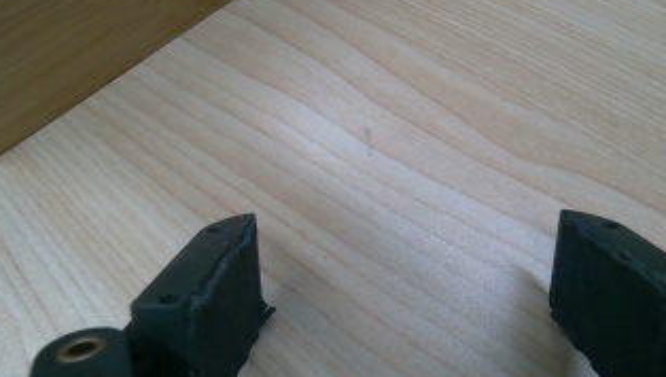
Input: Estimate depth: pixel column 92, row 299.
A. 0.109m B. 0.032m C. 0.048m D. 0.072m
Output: A.
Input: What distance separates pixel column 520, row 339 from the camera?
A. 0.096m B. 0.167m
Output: A.
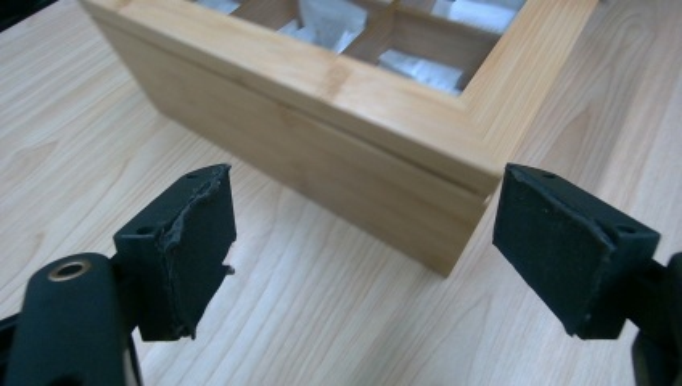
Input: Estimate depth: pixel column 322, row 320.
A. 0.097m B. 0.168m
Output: B.
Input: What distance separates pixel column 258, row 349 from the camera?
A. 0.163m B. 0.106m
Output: A.
